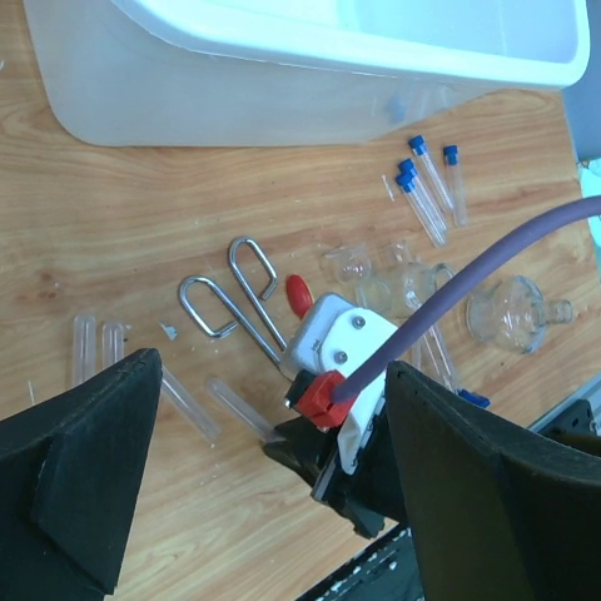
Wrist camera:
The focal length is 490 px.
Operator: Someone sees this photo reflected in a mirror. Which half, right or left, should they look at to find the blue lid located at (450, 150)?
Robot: left
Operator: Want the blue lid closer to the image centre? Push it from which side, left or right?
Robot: right
